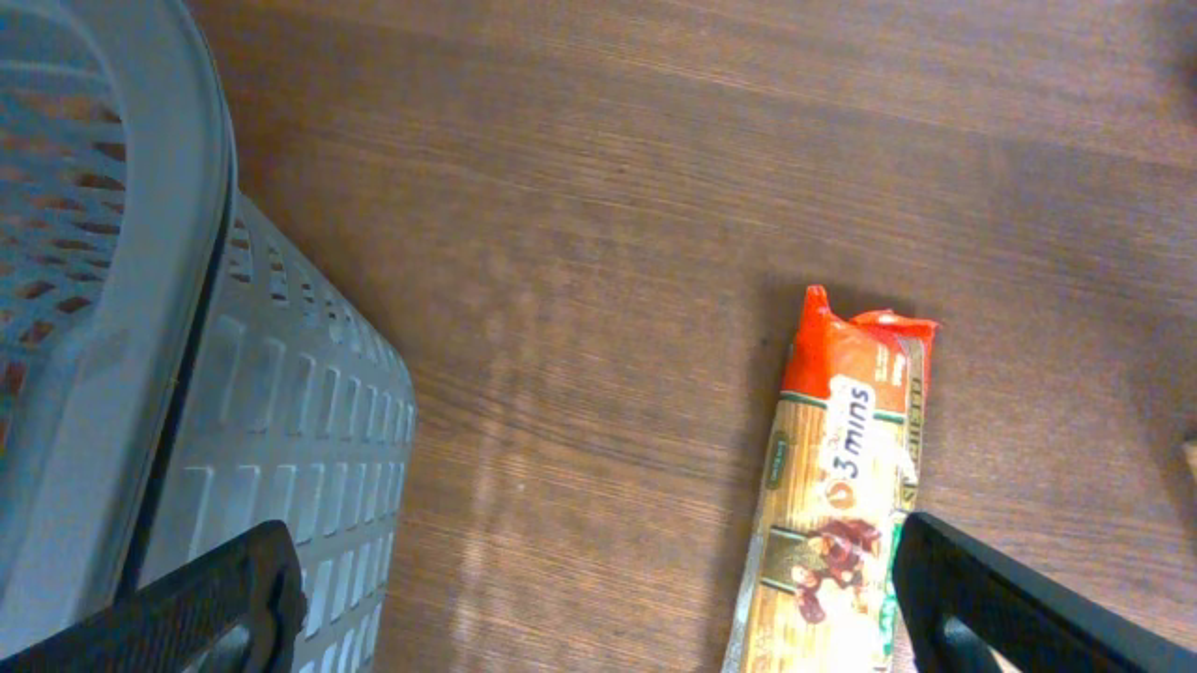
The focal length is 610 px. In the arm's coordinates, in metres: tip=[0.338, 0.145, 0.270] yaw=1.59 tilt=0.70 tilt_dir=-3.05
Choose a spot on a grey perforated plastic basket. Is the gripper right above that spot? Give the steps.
Grey perforated plastic basket: at (126, 393)
Spot straight below the gripper: (624, 504)
Offset right in the picture ≈ -0.090 m
Offset up in the picture ≈ 0.026 m
Picture right, in the arm's axes = (cos(yaw), sin(yaw)) = (cos(1.59), sin(1.59)) = (-0.019, 1.000)
Picture up, in the arm's axes = (-sin(yaw), cos(yaw)) = (-1.000, -0.019)
Move = offset right · picture right + offset up · picture up = -0.090 · (-0.019, 1.000) + 0.026 · (-1.000, -0.019) = (-0.024, -0.090) m
Goal = tip + move = (0.338, 0.145) + (-0.024, -0.090) = (0.314, 0.055) m
Length of the move = √((-0.024)² + (-0.090)²) = 0.093 m
Lined up (within 0.02 m)? 0.093 ≥ 0.02, so no
